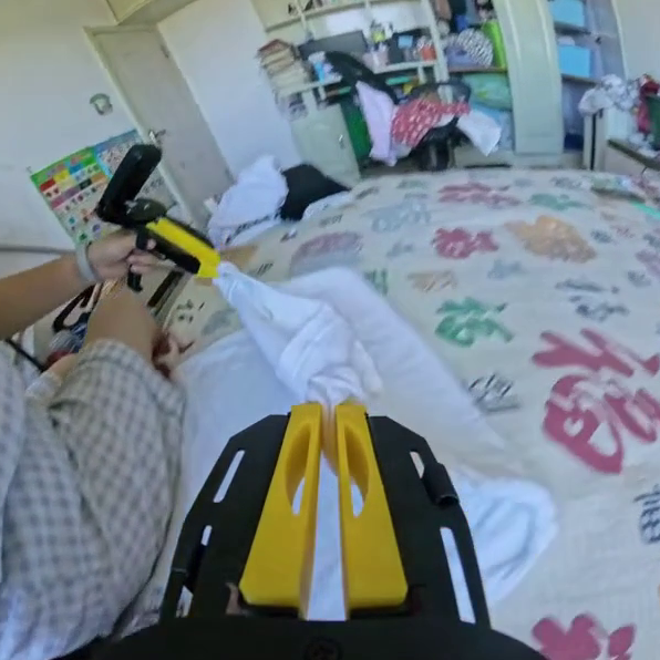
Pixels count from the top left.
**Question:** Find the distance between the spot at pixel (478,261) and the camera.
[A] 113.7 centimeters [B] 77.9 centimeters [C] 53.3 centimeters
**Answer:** C

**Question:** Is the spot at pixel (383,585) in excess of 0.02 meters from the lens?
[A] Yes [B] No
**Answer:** A

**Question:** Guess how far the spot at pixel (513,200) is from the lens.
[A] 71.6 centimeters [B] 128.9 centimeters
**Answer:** A

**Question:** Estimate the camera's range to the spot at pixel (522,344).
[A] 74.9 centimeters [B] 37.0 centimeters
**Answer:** B

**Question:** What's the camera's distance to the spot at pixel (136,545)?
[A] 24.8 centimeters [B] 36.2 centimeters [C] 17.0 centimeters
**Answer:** A

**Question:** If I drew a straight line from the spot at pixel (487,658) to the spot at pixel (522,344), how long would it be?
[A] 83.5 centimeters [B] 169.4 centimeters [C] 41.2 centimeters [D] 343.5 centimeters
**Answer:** C

